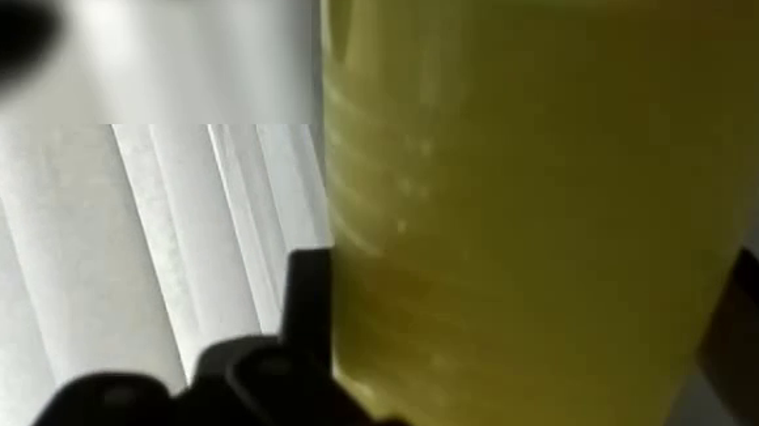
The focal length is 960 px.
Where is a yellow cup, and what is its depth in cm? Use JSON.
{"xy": [546, 163], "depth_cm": 11.5}
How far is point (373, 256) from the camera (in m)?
0.135
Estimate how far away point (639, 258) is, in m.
0.123
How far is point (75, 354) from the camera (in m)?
0.719
